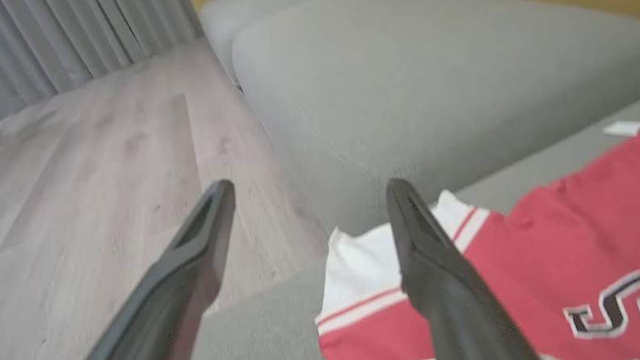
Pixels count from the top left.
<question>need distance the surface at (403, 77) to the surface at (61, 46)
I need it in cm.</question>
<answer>roughly 323.6 centimetres</answer>
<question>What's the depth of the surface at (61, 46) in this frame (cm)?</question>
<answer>Approximately 287.6 centimetres.</answer>
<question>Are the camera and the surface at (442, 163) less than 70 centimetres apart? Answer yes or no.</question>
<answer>yes</answer>
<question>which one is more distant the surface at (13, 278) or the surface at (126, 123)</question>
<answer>That would be the surface at (126, 123).</answer>
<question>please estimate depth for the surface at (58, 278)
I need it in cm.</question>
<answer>It's 104.7 centimetres away.</answer>
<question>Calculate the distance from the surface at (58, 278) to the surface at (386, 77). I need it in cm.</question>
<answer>Roughly 102.6 centimetres in a straight line.</answer>
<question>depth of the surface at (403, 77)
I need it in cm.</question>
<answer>The depth is 60.0 centimetres.</answer>
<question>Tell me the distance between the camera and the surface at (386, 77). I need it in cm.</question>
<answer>The surface at (386, 77) sits about 61.7 centimetres away.</answer>
